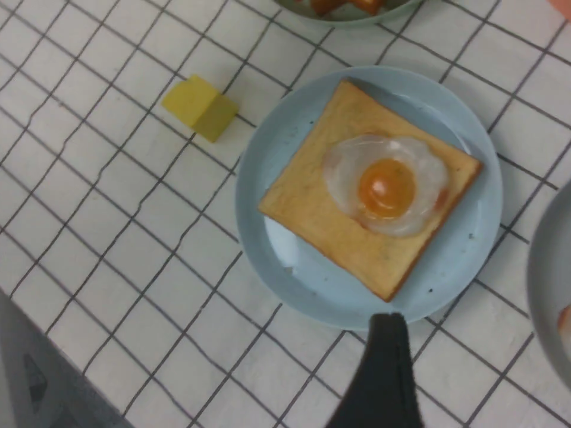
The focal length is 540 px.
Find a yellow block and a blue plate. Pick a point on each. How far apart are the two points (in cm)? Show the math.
Yellow block: pixel (195, 103), depth ≈ 40.1 cm
Blue plate: pixel (304, 278), depth ≈ 38.5 cm
Difference in the image plane ≈ 15.2 cm
Depth difference = 40.1 - 38.5 = 1.6 cm
Total distance = sqrt(difference in the image plane^2 + depth difference^2) = sqrt(15.2^2 + 1.6^2) = 15.3 cm
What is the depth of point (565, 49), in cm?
36.9
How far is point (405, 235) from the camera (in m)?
0.354
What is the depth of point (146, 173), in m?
0.440
